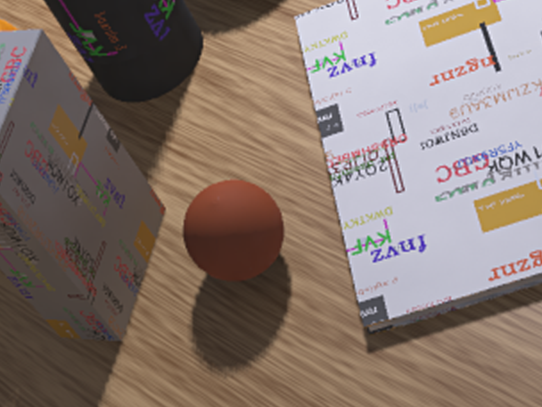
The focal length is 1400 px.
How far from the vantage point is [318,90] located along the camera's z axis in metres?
0.853

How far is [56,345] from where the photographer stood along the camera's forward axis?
2.690ft

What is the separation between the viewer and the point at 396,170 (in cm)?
79.7

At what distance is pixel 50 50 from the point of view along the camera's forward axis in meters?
0.733

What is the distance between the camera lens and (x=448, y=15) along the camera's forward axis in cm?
85.2

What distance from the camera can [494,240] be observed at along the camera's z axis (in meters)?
0.748

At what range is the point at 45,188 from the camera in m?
0.730
